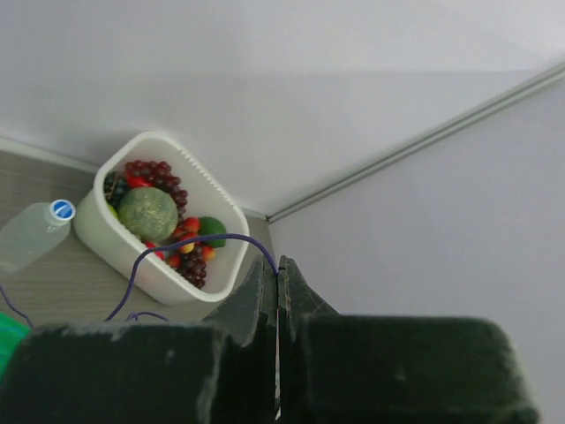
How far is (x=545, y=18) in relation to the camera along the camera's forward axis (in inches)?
26.80

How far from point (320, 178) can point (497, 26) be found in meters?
0.580

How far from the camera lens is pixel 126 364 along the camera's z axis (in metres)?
0.031

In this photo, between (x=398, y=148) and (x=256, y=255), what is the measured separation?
53.8cm

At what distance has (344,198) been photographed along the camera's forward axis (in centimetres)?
111.1

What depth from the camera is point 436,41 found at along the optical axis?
67.7 cm

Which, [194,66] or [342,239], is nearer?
[194,66]

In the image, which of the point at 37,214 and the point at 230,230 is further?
the point at 230,230

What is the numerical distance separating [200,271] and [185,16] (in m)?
0.501

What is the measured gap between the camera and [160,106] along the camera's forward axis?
670mm

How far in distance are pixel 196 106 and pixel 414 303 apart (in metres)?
0.730

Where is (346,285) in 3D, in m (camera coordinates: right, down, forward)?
(0.190, 0.217, 1.045)

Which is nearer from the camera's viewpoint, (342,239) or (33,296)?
(33,296)

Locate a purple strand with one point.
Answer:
(170, 246)

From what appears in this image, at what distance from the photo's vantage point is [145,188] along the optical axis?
0.703 metres

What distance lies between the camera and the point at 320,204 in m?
1.161

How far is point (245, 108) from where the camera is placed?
73.2 cm

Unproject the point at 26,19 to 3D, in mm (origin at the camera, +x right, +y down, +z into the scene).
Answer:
(-349, -264, 468)
